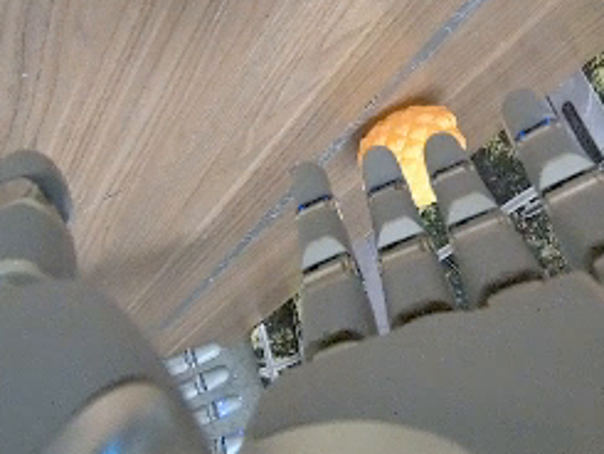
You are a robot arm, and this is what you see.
### Does the gap between the lens and point x=28, y=104 exceed 0.2 m? Answer yes or no.
yes

### Tell me which of point x=546, y=67 and point x=245, y=265 is more distant from the lens. Answer in a sentence.
Of point x=546, y=67 and point x=245, y=265, the one farther from the camera is point x=245, y=265.

### Which has the lower depth value, point x=107, y=40 or point x=469, y=57? Answer in a sentence.
In this photo, of point x=107, y=40 and point x=469, y=57, the one closer to the camera is point x=107, y=40.

### Looking at this photo, what's the depth of point x=237, y=112? Tell me briefly.
The range from the camera to point x=237, y=112 is 0.406 m.

### Point x=139, y=151 — depth? Tell me briefly.
Along the camera's viewing axis, point x=139, y=151 is 0.405 m out.

### what is distance between point x=469, y=57 and point x=237, y=112
Tell me briefly.
Point x=469, y=57 and point x=237, y=112 are 0.214 m apart.

